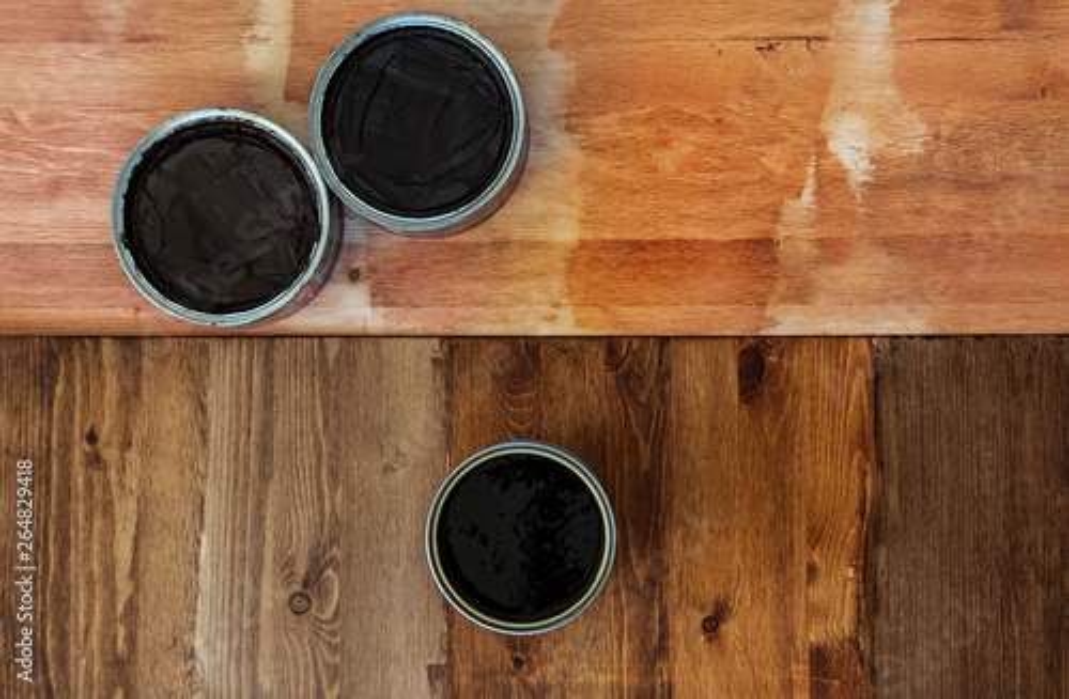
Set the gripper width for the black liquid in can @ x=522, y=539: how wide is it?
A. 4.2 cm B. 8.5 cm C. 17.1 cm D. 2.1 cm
B. 8.5 cm
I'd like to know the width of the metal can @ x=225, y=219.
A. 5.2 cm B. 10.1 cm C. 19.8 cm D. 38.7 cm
B. 10.1 cm
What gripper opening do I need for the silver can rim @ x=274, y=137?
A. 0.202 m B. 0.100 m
B. 0.100 m
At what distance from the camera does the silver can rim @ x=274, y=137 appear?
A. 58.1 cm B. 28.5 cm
A. 58.1 cm
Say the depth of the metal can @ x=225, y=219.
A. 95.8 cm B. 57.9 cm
B. 57.9 cm
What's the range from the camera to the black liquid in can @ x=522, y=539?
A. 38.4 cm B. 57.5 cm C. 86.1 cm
B. 57.5 cm
